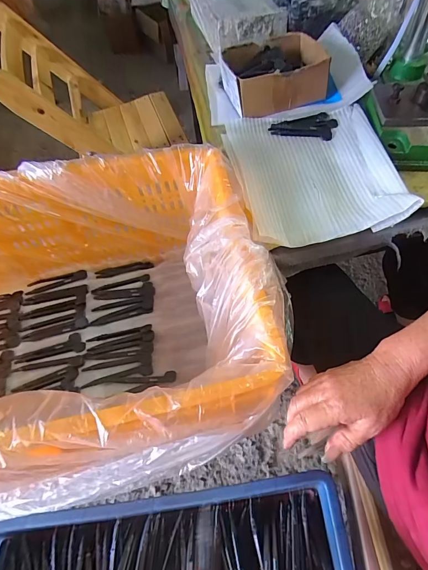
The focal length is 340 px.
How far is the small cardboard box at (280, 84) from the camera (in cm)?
58.5
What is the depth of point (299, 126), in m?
0.558
